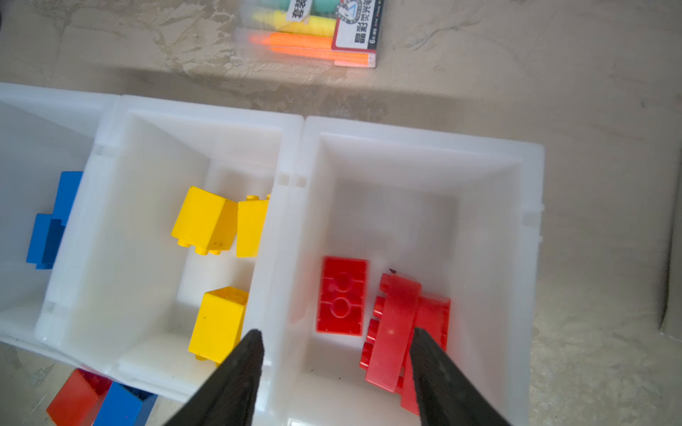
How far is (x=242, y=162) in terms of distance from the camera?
0.211 metres

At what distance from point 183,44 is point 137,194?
0.182m

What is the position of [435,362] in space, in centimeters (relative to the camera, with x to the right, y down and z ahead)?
(3.1, 4.5, 7.5)

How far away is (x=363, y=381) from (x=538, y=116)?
0.784 ft

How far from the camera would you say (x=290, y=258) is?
0.403 ft

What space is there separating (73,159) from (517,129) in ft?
1.282

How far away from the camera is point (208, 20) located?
10.01 inches

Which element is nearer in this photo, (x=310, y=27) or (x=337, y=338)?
(x=337, y=338)

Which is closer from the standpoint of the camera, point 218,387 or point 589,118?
point 218,387

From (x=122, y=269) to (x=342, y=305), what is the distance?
148mm

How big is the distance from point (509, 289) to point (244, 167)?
0.205 metres

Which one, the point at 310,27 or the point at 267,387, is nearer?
the point at 267,387

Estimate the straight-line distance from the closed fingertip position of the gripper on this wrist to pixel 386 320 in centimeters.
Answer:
7.0

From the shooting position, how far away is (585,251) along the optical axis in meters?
0.176

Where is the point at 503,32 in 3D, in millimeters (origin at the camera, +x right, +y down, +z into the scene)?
(145, -145, 210)

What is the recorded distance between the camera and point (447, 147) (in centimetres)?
11.9

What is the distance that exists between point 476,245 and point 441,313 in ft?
0.151

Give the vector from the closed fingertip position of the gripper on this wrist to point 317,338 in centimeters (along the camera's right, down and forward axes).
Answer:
(-1.4, 4.3, 9.2)

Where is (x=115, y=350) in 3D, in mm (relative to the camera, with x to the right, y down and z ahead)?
(-149, 89, 161)

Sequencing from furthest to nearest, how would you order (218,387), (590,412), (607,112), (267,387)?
1. (607,112)
2. (590,412)
3. (267,387)
4. (218,387)

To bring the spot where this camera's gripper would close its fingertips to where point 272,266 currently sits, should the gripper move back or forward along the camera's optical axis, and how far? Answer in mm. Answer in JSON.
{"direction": "forward", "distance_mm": 29}

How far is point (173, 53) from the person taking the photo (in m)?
0.254

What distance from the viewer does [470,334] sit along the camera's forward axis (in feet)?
0.454

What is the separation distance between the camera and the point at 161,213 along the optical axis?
0.181 m

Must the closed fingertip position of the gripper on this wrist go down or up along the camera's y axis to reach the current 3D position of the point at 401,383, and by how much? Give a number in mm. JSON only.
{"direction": "down", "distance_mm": 52}

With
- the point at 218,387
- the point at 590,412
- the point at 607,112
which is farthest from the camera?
the point at 607,112

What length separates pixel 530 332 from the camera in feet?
0.347
